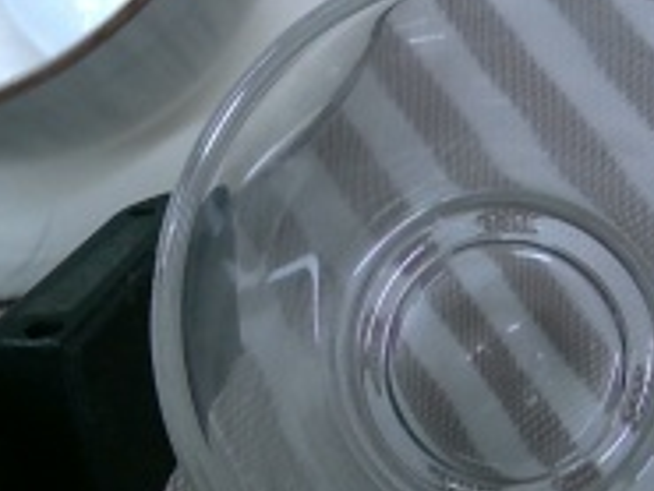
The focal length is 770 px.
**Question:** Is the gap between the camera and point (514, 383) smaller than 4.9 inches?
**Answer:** No

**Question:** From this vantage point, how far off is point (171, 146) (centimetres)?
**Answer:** ~19 centimetres

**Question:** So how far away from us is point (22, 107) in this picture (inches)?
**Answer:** ~5 inches

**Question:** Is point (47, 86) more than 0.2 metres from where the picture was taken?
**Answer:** No

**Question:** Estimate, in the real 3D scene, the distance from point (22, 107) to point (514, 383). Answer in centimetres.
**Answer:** ~11 centimetres

